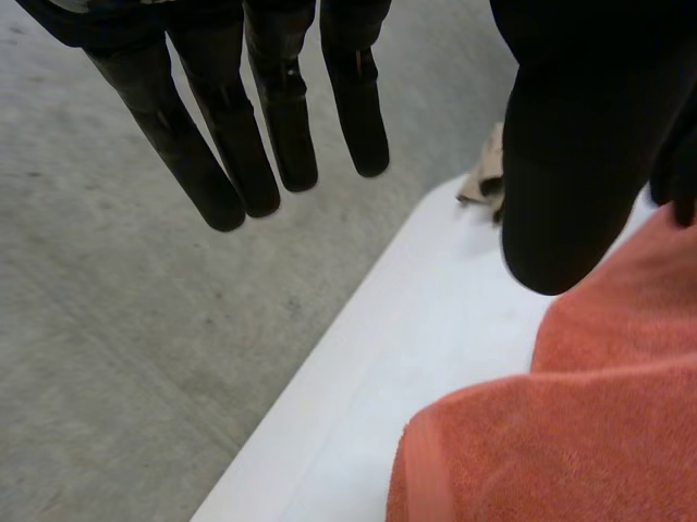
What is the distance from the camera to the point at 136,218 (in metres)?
0.559

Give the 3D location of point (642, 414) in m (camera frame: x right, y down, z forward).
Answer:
(0.169, 0.087, 0.244)

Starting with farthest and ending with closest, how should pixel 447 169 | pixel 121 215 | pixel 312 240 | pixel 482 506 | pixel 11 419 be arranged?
pixel 447 169, pixel 312 240, pixel 121 215, pixel 11 419, pixel 482 506

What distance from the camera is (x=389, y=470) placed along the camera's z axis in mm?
365

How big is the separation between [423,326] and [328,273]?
0.266 m

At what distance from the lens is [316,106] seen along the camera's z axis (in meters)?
0.811

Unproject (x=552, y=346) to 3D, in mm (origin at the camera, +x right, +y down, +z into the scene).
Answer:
(156, 63, 326)

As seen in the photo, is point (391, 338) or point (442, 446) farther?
point (391, 338)

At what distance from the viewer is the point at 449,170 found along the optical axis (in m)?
1.009

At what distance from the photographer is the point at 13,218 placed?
18.73 inches

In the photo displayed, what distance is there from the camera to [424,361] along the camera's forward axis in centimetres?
45.4

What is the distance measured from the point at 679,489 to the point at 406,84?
91.1cm

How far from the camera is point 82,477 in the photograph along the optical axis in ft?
1.533

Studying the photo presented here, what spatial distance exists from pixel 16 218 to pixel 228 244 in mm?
251

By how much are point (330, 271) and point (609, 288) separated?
0.467 m

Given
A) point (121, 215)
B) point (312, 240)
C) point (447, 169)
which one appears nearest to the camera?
point (121, 215)

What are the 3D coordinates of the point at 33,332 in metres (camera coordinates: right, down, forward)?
(-0.348, 0.075, 0.466)

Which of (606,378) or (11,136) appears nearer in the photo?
(606,378)

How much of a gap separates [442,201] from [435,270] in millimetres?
251

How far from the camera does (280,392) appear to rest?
637 millimetres

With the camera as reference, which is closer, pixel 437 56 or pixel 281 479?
pixel 281 479

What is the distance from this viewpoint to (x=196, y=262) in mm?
599

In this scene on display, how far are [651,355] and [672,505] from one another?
101 mm
